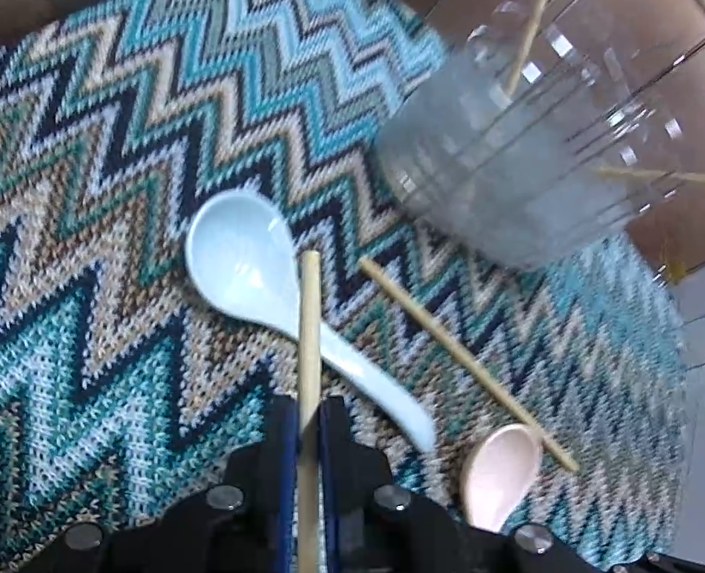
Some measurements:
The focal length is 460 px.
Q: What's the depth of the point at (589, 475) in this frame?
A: 10.2 inches.
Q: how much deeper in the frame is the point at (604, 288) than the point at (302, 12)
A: 2.9 inches.
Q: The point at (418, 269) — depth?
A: 9.4 inches.
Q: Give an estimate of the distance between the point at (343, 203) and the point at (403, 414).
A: 4.2 inches.
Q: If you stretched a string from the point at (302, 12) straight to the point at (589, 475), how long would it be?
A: 14.7 inches.
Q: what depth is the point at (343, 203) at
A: 9.0 inches.
